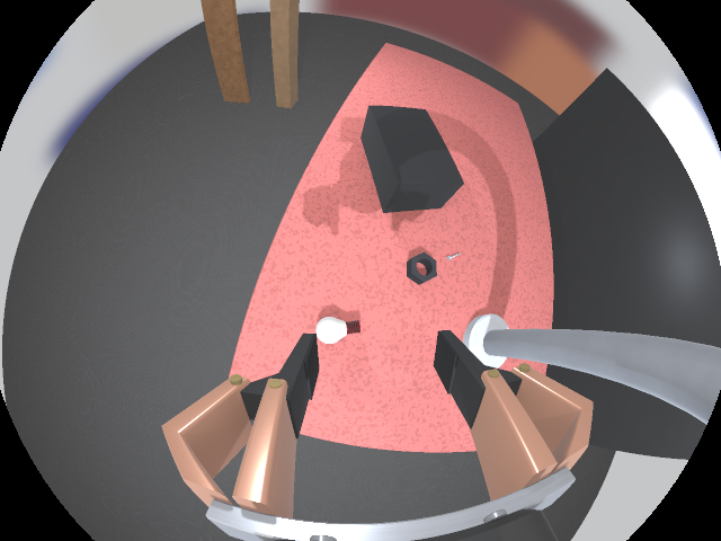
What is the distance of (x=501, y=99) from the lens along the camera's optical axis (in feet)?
1.870

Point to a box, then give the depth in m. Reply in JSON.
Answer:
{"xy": [408, 159], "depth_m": 0.292}

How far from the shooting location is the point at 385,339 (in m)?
0.306

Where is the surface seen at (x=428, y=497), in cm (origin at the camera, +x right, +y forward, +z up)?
(42.5, 94.1, -141.5)

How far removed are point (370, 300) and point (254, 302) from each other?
6.15 inches

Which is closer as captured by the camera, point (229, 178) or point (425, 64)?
point (425, 64)

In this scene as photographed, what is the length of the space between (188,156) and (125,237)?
73.0 cm

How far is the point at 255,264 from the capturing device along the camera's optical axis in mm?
1153

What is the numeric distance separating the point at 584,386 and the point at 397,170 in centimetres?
63.7

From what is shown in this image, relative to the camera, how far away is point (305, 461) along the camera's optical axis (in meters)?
0.928

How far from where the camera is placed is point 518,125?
536 mm

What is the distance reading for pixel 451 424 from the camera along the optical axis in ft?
0.943

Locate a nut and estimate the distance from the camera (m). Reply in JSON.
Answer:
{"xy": [426, 263], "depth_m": 0.334}

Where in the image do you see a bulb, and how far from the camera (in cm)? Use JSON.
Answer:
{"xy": [335, 329], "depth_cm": 26.7}

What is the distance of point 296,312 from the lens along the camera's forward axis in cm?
29.6

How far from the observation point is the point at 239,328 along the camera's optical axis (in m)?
1.057

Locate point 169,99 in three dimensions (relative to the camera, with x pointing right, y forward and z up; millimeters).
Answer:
(-1916, 1359, 1713)

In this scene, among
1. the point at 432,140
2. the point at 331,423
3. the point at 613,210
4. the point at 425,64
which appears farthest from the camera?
the point at 425,64

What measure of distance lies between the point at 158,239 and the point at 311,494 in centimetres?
174.1

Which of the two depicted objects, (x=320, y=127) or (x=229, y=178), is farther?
(x=320, y=127)
